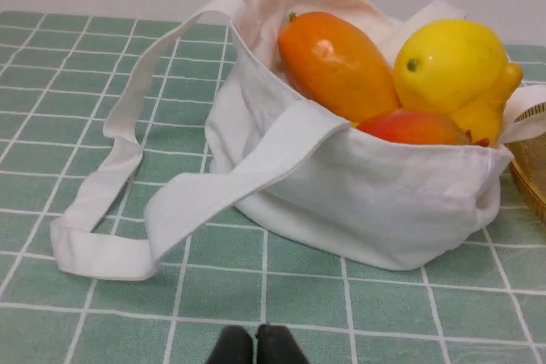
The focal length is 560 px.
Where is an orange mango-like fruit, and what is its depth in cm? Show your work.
Location: (339, 72)
Endpoints: (280, 33), (398, 99)
Size in the image = √((398 - 280)² + (99 - 33)²) = 135 px
True size ≈ 9.1 cm
Distance = focal length · true size / size in the image = 560 · 9.1 / 135 = 37.7 cm
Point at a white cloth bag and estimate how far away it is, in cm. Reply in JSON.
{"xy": [380, 201], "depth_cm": 27.8}
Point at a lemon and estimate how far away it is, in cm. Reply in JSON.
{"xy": [452, 60], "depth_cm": 32.3}
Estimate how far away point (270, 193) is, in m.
0.33
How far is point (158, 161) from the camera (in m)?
0.39
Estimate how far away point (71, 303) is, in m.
0.29
